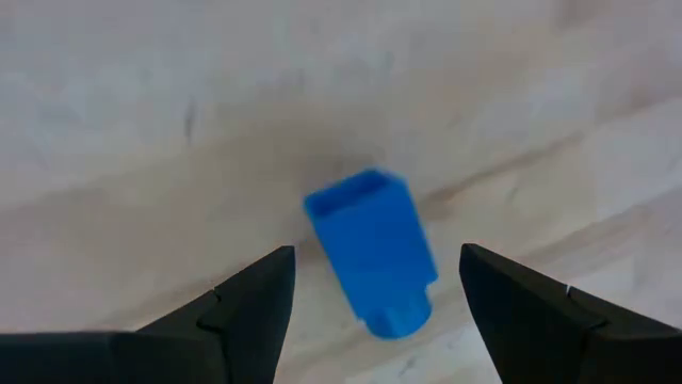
[INFO] the small blue brick near [372, 251] length: 6.2 centimeters
